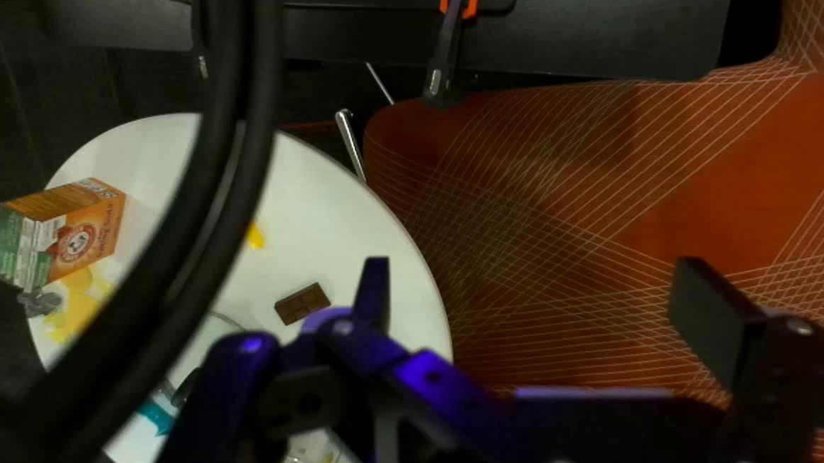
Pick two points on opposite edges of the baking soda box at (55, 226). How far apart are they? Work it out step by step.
Actual size ≈ 9.7 cm
Endpoints: (45, 191), (69, 273)
Size in the image = sqrt((69 - 45)^2 + (273 - 191)^2) = 85 px
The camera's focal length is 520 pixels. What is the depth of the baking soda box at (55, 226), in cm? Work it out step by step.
Distance = focal length * actual size / size in the image = 520 * 9.7 / 85 = 59.3 cm
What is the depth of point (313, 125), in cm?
149.9
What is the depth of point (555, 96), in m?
0.811
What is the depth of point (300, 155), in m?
0.592
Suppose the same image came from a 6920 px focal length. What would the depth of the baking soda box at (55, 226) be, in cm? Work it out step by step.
Distance = focal length * actual size / size in the image = 6920 * 9.7 / 85 = 789.7 cm
